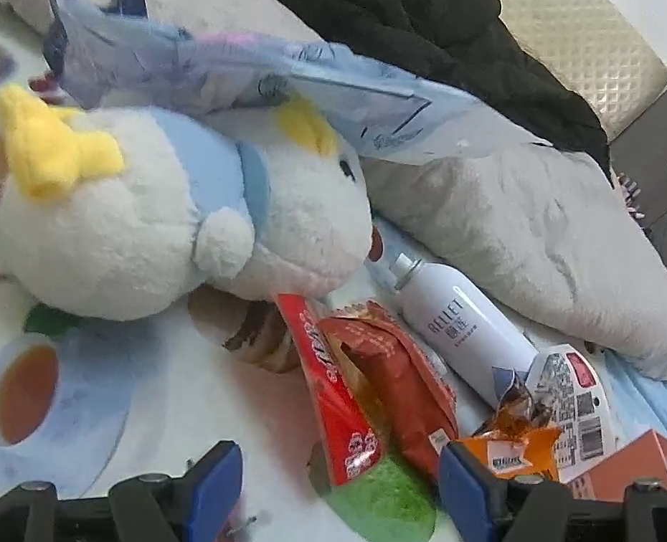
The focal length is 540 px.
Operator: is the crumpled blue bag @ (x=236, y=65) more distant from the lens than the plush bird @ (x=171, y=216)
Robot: yes
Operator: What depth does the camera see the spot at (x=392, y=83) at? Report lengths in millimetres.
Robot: 286 millimetres
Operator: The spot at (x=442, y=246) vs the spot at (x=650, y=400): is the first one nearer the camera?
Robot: yes
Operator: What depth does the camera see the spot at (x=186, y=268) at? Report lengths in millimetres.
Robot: 225 millimetres
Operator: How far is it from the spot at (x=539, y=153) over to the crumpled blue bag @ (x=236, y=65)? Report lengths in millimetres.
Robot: 569 millimetres
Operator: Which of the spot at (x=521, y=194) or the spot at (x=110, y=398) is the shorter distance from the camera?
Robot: the spot at (x=110, y=398)
